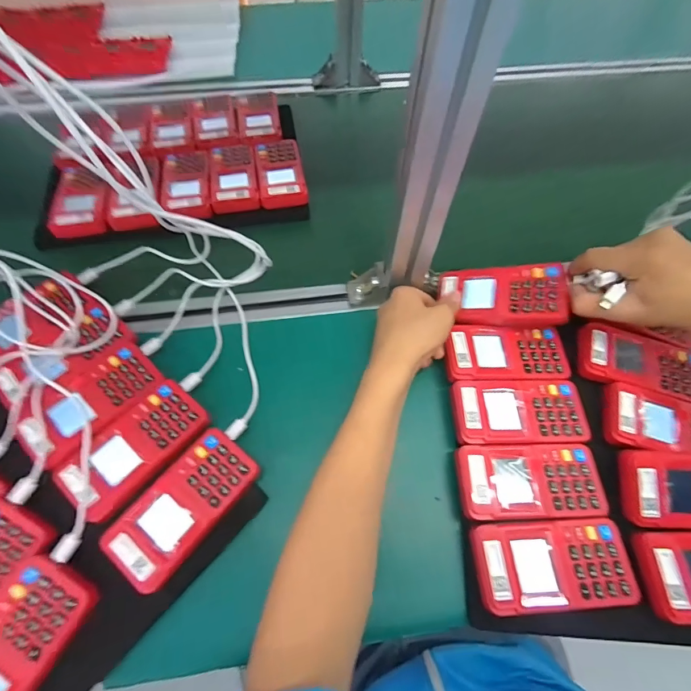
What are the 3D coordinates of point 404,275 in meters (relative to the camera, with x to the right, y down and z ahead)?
(0.061, -0.072, 0.373)

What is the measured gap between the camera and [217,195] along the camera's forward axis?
456mm

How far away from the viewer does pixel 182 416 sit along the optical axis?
336 millimetres

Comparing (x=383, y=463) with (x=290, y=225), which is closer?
(x=383, y=463)

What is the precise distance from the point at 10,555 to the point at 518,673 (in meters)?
0.49

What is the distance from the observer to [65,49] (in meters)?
0.58

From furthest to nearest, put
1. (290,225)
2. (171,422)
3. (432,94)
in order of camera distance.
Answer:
(290,225), (171,422), (432,94)

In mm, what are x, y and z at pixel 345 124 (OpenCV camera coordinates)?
(1, -400, 658)

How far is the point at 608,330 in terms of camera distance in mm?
378

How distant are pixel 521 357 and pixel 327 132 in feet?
1.70

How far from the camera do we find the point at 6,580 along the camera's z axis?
0.889 feet

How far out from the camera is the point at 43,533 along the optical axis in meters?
0.29

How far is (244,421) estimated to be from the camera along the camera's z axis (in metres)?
0.35

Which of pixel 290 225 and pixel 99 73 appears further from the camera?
pixel 99 73

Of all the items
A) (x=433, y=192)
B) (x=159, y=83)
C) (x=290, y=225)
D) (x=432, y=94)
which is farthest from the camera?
(x=159, y=83)

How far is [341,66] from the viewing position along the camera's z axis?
0.58 m

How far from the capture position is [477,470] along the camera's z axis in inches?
12.35

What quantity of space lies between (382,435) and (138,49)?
2.499 feet

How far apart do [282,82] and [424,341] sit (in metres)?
0.53

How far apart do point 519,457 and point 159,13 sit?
0.91m

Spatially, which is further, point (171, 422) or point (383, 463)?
point (171, 422)

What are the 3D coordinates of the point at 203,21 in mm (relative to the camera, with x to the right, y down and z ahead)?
(-257, -585, 658)

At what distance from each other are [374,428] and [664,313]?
26.5 cm
